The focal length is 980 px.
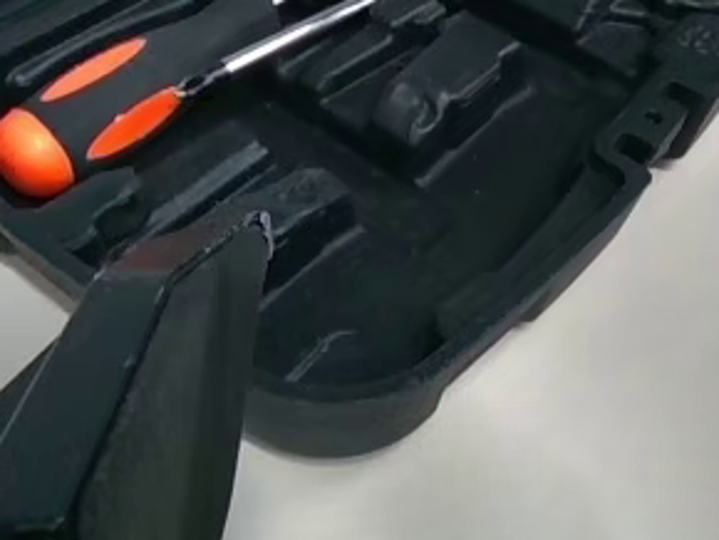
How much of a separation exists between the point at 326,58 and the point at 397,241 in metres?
0.059

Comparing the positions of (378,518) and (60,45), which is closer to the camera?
(378,518)

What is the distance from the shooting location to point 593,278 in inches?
8.86

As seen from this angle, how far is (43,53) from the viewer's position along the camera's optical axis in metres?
0.245

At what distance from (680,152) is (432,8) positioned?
0.079 metres

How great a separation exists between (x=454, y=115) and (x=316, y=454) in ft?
0.315

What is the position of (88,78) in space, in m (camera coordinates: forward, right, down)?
(0.238, -0.064, -0.046)

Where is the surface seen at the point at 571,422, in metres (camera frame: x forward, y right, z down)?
(0.203, 0.044, 0.032)

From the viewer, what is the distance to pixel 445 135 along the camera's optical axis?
243 millimetres

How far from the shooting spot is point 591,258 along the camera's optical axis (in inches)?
8.81

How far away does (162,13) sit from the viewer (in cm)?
26.0

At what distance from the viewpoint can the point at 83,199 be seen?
0.715ft

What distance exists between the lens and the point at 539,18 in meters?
0.273

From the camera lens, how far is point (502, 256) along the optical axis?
0.224m

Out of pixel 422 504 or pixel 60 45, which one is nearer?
pixel 422 504

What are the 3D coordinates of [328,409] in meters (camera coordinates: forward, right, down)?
(0.186, -0.005, 0.026)

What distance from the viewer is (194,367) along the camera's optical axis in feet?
0.273

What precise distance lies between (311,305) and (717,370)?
0.301 ft

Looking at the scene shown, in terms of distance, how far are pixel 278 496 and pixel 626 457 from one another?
0.070 meters

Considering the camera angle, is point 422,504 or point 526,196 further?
point 526,196

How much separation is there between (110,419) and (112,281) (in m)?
0.017
